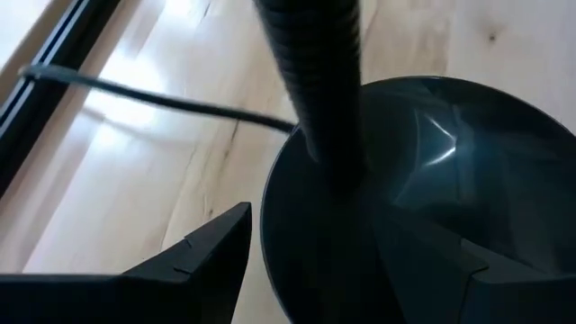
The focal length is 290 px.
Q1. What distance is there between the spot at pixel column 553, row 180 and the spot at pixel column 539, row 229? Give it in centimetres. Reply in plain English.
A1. I'd say 2cm.

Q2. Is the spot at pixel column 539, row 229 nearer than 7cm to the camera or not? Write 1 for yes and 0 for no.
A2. 0

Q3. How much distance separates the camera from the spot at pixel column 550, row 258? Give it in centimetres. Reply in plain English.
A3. Looks like 11cm.

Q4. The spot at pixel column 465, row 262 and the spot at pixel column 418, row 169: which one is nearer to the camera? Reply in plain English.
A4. Pretty sure it's the spot at pixel column 465, row 262.

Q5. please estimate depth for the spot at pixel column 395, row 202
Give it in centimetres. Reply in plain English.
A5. 13cm from the camera.

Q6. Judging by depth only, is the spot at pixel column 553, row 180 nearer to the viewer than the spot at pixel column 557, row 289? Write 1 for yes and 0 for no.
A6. 0

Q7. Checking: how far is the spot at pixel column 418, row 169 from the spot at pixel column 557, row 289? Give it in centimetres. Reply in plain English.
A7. ~9cm

